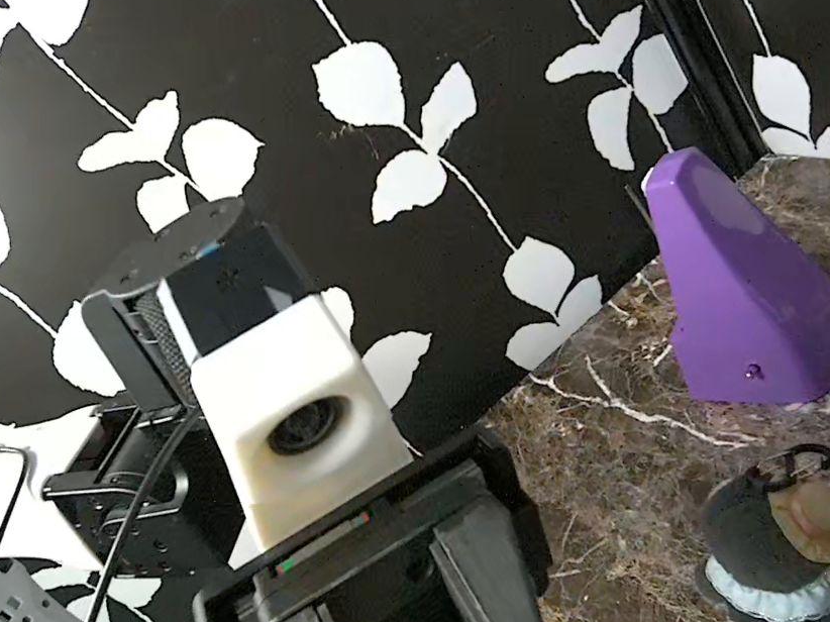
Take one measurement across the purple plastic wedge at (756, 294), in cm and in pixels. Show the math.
Real size: about 16.0 cm
Edge pixels: (738, 189), (776, 402)
Size in the image = sqrt((776 - 738)^2 + (402 - 189)^2) = 216 px
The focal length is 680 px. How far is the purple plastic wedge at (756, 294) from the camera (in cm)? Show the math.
Distance from the camera = focal length * real size / size in the image = 680 * 16.0 / 216 = 50.4 cm
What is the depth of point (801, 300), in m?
0.507
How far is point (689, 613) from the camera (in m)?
0.481
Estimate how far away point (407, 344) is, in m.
0.809
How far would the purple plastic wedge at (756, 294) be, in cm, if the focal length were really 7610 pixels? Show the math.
Distance from the camera = focal length * real size / size in the image = 7610 * 16.0 / 216 = 563.7 cm
